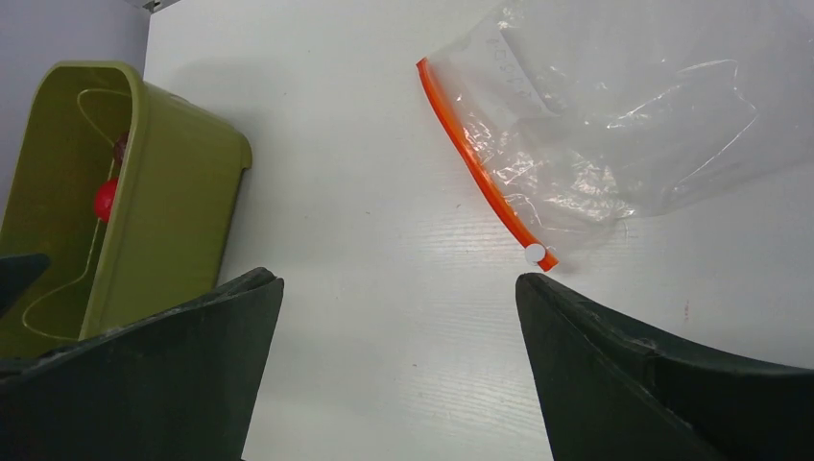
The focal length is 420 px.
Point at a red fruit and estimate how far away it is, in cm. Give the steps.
Pixel: (100, 206)
Edge pixels: (100, 218), (108, 180)
Span in the image = √((108 − 100)² + (218 − 180)²) = 39 px
Real span ≈ 5.4 cm
Distance = focal length × real span ÷ span in the image = 420 × 5.4 ÷ 39 = 58.2 cm
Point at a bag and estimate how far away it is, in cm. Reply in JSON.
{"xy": [620, 106], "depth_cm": 35.2}
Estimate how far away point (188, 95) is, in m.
0.660
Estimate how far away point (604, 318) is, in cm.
9.9
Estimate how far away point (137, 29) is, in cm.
78.3
